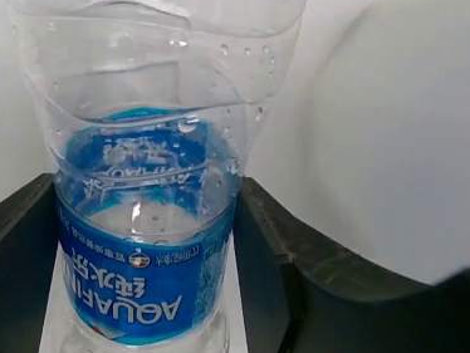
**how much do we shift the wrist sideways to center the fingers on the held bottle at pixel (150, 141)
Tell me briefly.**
Something like 0.002 m to the right.

